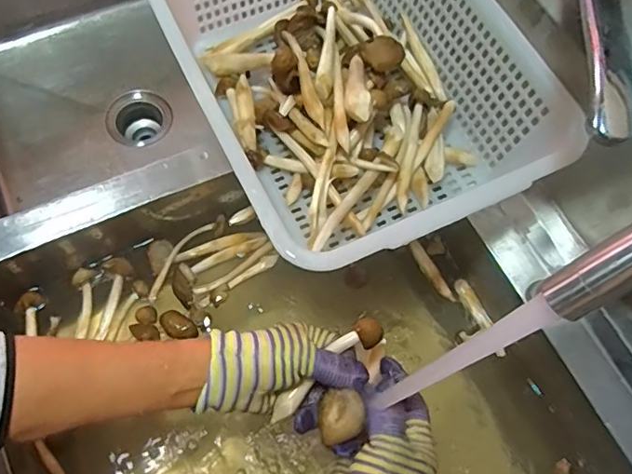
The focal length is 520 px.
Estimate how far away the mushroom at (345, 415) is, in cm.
39.3
